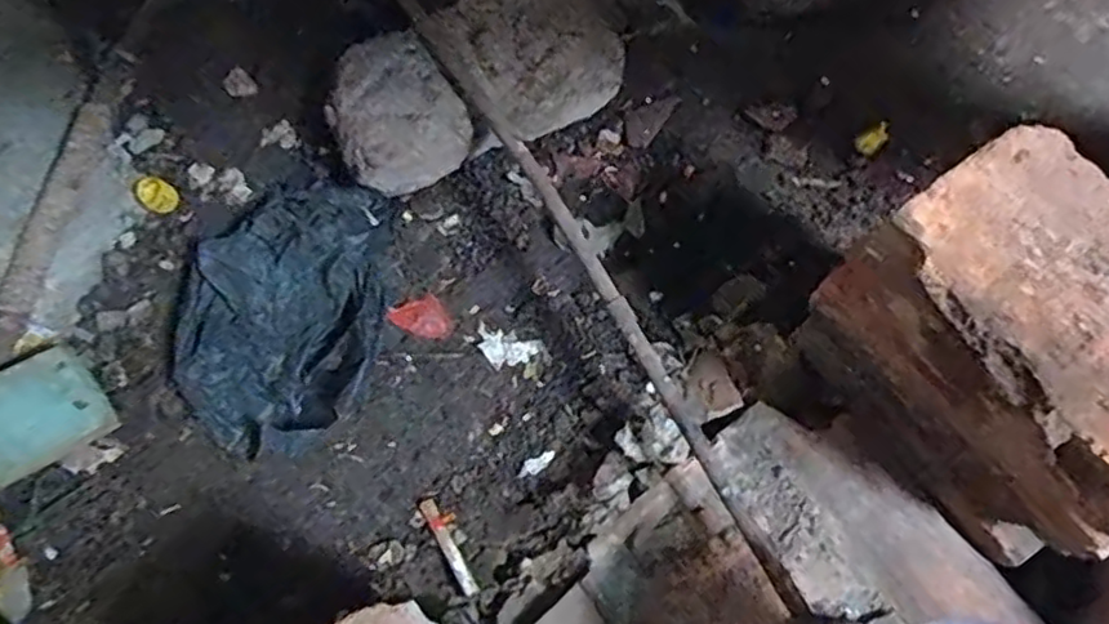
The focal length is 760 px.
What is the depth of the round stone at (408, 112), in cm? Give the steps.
Endpoints: (350, 46), (437, 182)
Real size: about 12.3 cm
Apparent size = sqrt((437 - 350)^2 + (182 - 46)^2) = 161 px
Distance from the camera = focal length * real size / apparent size = 760 * 12.3 / 161 = 58.1 cm
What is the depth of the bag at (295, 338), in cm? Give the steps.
Endpoints: (286, 190), (284, 451)
Real size: about 18.6 cm
Apparent size = sqrt((286 - 284)^2 + (451 - 190)^2) = 261 px
Distance from the camera = focal length * real size / apparent size = 760 * 18.6 / 261 = 54.2 cm
